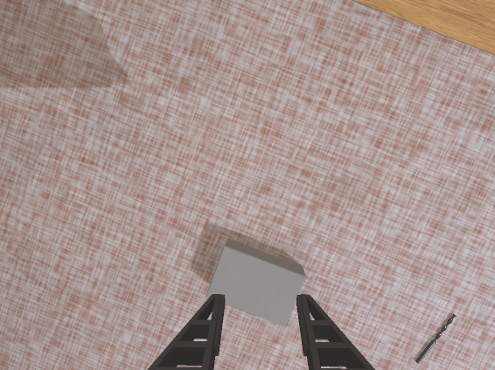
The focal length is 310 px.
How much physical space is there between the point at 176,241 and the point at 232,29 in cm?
23.3

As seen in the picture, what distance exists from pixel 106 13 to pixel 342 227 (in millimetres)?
335

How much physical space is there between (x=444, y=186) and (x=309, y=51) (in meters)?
0.20

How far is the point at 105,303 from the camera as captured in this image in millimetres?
348

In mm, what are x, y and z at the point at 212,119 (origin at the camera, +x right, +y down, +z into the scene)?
(-36, -70, 325)

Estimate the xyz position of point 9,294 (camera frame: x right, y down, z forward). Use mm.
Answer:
(-276, 127, 357)

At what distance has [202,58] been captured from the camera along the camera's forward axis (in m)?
0.32

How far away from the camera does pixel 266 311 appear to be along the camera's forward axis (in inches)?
11.97

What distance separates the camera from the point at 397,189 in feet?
1.03

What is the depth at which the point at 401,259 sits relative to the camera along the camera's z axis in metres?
0.32

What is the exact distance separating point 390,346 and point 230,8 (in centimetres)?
39.6

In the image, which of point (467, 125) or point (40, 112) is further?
point (40, 112)

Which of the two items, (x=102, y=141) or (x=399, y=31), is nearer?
(x=399, y=31)

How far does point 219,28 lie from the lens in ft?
1.04

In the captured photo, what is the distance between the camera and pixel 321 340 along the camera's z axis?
13.09 inches

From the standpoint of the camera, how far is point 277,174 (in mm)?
324
